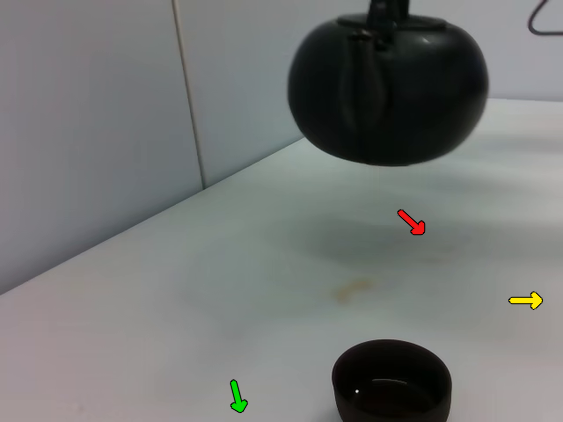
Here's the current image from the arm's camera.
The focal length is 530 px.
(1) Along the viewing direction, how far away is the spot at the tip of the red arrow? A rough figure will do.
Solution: 41 centimetres
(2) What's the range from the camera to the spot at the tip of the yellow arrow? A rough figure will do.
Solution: 32 centimetres
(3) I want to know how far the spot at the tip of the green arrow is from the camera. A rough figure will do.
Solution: 27 centimetres
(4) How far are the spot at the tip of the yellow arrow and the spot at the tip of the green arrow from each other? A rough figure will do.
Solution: 19 centimetres
